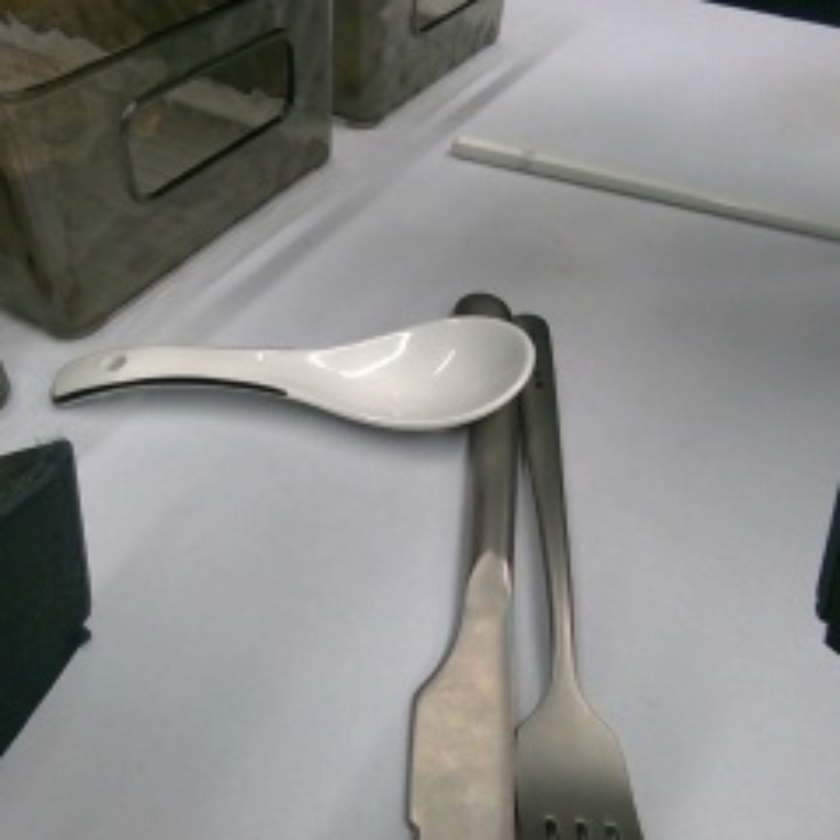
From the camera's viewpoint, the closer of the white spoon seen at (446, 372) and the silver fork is the silver fork.
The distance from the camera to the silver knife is 16 cm.
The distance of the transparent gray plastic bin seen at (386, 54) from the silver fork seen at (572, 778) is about 29 cm.
